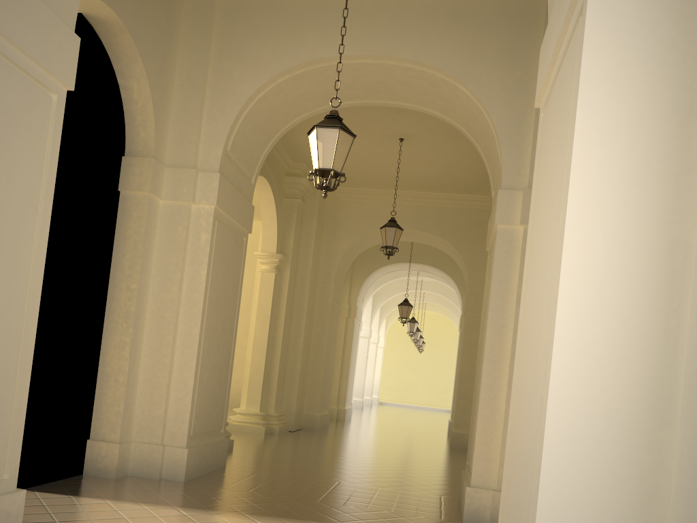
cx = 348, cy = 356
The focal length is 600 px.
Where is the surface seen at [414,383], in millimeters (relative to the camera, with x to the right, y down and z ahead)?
(4651, 1869, 42203)

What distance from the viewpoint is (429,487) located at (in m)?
9.14

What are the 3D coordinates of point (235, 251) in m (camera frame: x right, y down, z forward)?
(-1.64, -1.53, 8.67)

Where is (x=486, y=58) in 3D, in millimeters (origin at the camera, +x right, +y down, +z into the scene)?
(1687, -3643, 7296)

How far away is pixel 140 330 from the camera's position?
24.9 feet

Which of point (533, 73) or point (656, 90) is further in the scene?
point (533, 73)

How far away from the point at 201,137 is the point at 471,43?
11.8 feet

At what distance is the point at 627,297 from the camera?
2647 mm

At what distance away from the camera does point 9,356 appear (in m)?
4.36

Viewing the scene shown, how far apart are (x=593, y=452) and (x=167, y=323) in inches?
241

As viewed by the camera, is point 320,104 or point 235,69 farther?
point 320,104

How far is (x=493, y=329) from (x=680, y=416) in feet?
15.1

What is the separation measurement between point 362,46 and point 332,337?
32.4 feet

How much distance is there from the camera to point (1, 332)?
426 cm

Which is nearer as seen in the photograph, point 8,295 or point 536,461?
point 536,461

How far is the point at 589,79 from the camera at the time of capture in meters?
2.72

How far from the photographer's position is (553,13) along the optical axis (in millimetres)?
3638

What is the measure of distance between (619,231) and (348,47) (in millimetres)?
6076

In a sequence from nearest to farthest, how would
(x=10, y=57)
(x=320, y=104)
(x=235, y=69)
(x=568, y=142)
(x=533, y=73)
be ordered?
(x=568, y=142) < (x=10, y=57) < (x=533, y=73) < (x=235, y=69) < (x=320, y=104)

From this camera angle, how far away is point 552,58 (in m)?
3.54

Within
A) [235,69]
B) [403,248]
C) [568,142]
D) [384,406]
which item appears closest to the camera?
[568,142]

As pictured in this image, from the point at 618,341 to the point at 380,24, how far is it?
644 cm

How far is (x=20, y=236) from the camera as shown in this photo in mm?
4343
